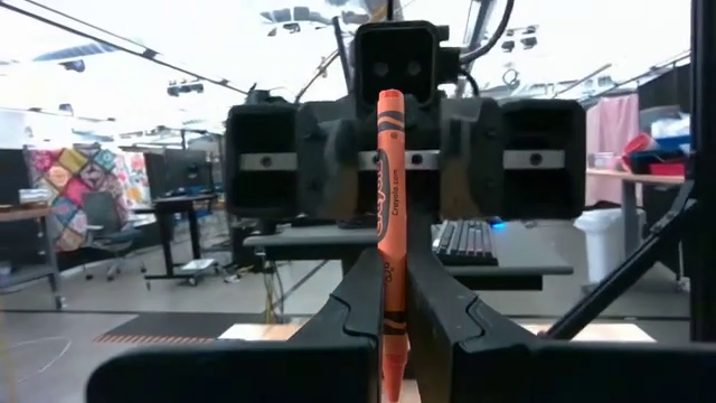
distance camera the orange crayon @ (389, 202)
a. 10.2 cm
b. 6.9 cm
a
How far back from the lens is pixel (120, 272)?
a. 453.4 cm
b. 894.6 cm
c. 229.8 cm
a
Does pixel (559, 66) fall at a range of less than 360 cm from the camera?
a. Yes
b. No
b
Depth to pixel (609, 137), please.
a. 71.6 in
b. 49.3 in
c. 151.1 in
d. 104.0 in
c
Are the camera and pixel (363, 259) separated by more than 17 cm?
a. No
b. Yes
a
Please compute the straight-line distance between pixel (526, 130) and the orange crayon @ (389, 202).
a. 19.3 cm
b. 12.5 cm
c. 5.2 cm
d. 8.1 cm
b
